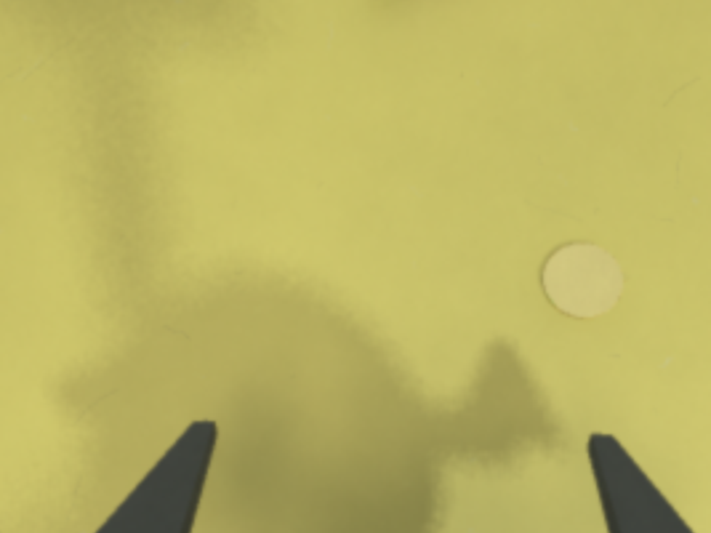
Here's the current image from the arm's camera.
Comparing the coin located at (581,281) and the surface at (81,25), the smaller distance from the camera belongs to the coin located at (581,281).
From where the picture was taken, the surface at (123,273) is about 20 cm away.
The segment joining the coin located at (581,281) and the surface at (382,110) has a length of 8 cm.
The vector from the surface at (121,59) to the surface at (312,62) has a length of 6 cm.
